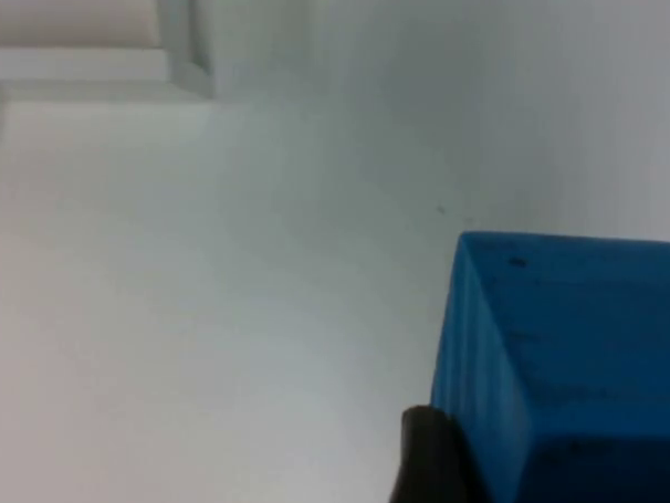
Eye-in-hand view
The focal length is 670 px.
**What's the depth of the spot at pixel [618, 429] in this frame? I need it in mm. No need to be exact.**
72

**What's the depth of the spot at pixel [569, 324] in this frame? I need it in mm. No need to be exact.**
89

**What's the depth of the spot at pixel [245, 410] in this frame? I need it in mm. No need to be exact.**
320

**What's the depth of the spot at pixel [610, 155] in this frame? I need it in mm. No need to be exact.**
314

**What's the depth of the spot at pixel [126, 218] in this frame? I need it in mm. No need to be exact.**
322

